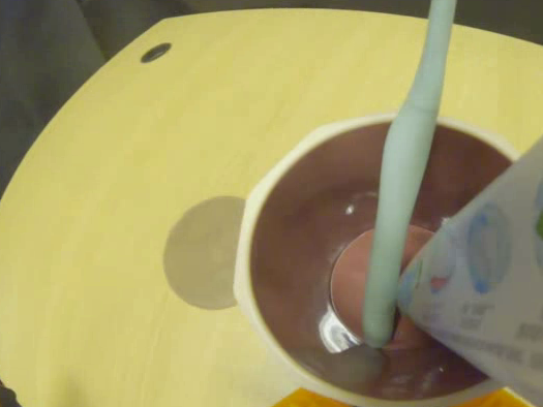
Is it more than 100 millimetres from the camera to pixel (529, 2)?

Yes.

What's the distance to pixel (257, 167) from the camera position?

Around 273 millimetres.

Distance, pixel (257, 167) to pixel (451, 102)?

I'd say 182 millimetres.

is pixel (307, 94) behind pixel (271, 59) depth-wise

No.

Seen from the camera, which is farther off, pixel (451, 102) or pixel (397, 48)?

It would be pixel (397, 48).

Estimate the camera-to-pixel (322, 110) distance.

Close to 284 millimetres.

